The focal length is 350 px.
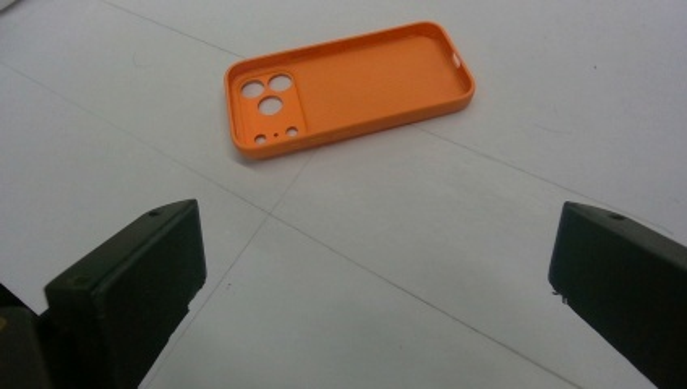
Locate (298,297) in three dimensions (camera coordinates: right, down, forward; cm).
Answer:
(-2.2, 5.3, 18.0)

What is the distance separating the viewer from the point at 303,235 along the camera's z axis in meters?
0.20

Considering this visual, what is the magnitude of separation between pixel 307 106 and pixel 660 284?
0.20 metres

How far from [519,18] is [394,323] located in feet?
0.77

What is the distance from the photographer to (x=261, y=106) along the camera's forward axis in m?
0.24

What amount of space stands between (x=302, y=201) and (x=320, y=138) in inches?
1.61

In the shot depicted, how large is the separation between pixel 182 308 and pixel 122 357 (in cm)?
2.1

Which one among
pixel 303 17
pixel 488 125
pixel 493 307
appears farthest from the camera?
pixel 303 17

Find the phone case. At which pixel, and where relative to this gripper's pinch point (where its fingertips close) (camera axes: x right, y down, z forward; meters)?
[349, 85], offset (-0.005, -0.080, 0.126)

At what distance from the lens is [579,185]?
19.4 centimetres

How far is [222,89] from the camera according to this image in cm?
24.8

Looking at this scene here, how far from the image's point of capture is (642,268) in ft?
0.22

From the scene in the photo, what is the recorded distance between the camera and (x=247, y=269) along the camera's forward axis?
18.9cm

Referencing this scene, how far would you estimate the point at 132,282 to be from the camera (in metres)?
0.06

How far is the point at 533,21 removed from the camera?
253 mm

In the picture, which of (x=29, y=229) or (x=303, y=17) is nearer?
(x=29, y=229)

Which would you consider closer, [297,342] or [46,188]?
[297,342]

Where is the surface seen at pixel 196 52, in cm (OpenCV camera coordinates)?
(-11.2, -10.8, 26.8)
